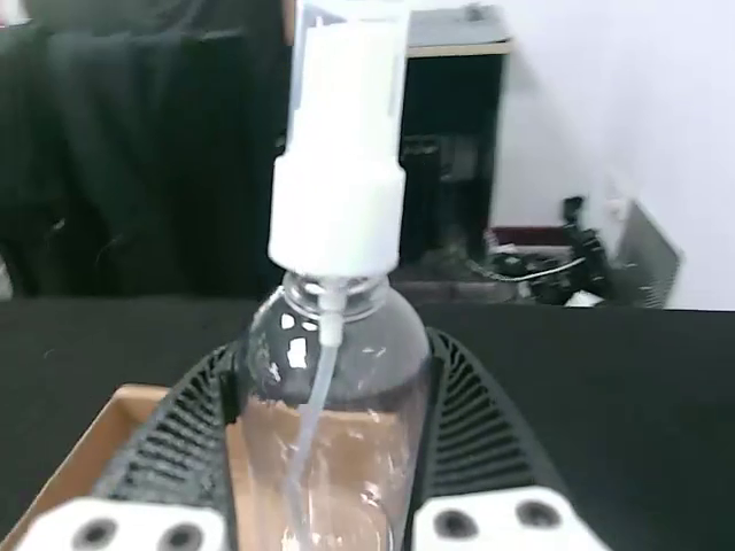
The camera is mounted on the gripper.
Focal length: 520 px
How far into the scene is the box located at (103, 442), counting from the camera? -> 0.270 meters.
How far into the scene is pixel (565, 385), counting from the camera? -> 0.329 meters.
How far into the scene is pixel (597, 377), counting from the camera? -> 0.334 meters.
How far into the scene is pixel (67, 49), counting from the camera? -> 0.570 meters.
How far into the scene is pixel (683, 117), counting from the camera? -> 0.991 meters.
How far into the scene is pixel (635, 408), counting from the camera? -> 0.313 meters.
